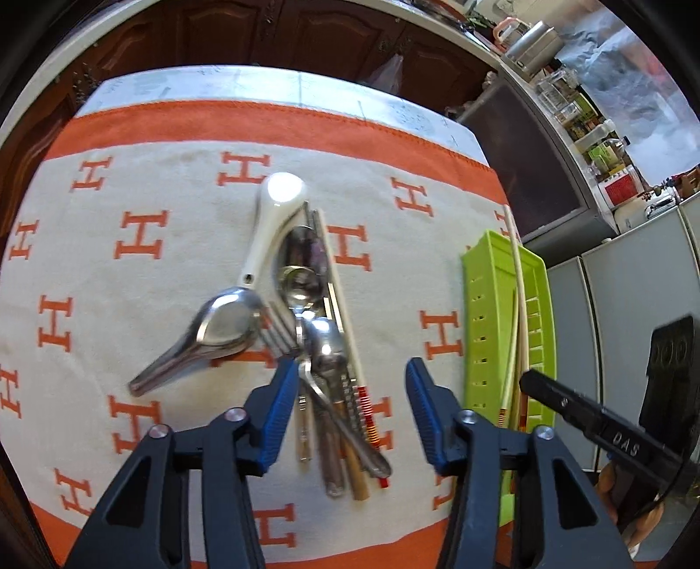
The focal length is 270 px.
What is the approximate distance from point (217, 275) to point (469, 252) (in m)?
0.24

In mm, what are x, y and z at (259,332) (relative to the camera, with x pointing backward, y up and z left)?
(-181, -25, 62)

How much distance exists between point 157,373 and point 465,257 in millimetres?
300

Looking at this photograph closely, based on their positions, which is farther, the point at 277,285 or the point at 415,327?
the point at 415,327

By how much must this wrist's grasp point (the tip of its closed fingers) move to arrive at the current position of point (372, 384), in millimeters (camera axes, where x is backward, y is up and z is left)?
(-72, -33, -19)

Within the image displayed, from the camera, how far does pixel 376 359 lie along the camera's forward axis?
210 millimetres

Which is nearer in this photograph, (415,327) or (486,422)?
(486,422)

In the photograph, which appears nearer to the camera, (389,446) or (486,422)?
(486,422)

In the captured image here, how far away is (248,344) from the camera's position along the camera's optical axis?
17.3cm

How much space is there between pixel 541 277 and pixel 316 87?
1.283 ft

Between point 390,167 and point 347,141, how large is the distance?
5.8 cm

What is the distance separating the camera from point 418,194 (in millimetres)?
279

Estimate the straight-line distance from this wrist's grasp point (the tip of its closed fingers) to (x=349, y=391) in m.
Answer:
0.07

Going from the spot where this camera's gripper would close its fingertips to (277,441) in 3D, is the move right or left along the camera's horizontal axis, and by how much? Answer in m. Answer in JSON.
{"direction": "left", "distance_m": 0.023}

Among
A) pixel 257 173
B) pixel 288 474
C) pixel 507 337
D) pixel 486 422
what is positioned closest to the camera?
pixel 486 422

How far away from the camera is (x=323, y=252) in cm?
19.6

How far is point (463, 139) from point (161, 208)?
454 millimetres

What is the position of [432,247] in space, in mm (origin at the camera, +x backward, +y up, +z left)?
(-263, 51, -86)

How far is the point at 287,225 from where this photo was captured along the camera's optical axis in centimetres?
21.2

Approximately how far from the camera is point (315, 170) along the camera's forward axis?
239mm

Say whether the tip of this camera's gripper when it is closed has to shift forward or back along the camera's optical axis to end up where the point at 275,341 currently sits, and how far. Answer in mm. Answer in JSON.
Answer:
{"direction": "forward", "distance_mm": 55}

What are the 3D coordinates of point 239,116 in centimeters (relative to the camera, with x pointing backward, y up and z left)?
(-22.8, 19.7, 11.9)

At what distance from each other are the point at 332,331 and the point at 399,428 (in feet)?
0.32

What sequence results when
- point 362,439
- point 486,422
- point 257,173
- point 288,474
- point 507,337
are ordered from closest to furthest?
point 486,422
point 288,474
point 362,439
point 257,173
point 507,337

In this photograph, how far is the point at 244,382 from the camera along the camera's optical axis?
170mm

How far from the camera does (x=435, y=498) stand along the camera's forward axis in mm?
190

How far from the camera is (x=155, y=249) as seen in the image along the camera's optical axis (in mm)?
169
